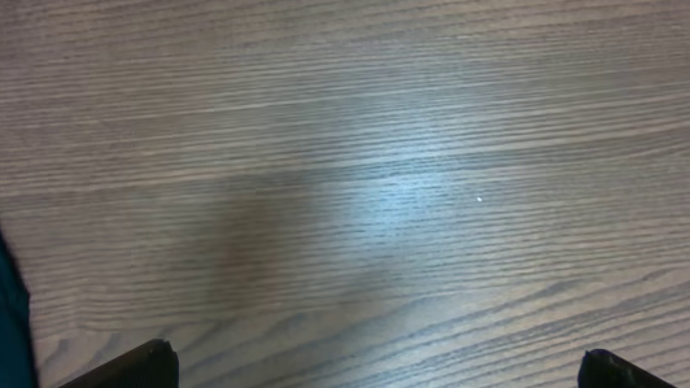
For the tool tip to get to the black garment @ (0, 376), move it 9.0in to the left, 4.9in down and 4.3in forward.
